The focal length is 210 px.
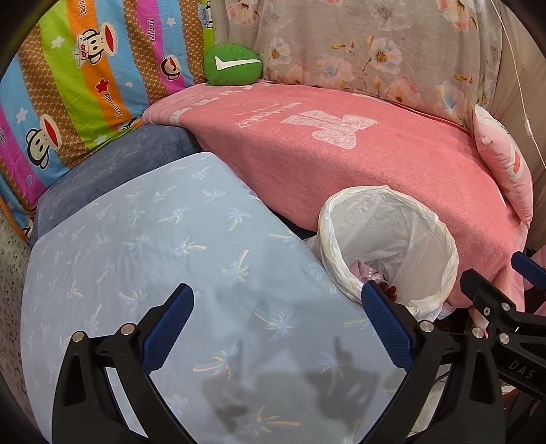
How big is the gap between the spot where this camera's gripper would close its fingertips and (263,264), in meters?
0.148

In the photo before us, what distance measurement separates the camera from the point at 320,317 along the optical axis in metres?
0.223

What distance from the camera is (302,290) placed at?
0.813 ft

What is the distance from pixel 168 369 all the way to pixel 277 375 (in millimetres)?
125

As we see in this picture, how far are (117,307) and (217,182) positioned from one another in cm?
30.0

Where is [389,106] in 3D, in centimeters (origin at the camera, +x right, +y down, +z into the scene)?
(47.2, -49.3, 69.3)

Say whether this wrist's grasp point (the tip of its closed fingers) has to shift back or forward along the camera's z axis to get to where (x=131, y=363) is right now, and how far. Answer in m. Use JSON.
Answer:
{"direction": "back", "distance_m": 0.084}

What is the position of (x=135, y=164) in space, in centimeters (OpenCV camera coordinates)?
(-48.3, -20.0, 57.4)

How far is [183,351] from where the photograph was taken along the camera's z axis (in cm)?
19.1

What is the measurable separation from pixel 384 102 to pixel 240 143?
69.4 centimetres

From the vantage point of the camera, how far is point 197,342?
201 millimetres

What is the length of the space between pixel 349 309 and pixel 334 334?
0.037 meters

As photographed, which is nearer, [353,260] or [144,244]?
[144,244]

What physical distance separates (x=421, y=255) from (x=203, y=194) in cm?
44.2

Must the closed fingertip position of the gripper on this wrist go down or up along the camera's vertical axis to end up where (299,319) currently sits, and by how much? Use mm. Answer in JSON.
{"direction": "down", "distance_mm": 75}

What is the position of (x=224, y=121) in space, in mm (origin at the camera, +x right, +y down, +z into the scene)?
(-158, -306, 560)

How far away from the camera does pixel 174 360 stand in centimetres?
18.2

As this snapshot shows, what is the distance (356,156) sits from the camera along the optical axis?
0.399 metres

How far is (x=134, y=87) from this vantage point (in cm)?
65.9

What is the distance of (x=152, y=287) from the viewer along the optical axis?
0.247 metres

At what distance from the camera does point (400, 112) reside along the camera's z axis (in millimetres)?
649

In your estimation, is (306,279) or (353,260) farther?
(353,260)

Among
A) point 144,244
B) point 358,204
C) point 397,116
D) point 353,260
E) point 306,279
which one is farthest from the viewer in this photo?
point 397,116

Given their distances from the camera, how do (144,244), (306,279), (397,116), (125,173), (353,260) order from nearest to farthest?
1. (306,279)
2. (144,244)
3. (353,260)
4. (125,173)
5. (397,116)

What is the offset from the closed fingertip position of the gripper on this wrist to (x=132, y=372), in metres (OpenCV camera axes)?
(-0.047, 0.013, -0.088)

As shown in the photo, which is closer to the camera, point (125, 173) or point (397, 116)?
point (125, 173)

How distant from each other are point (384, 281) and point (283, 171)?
1.169ft
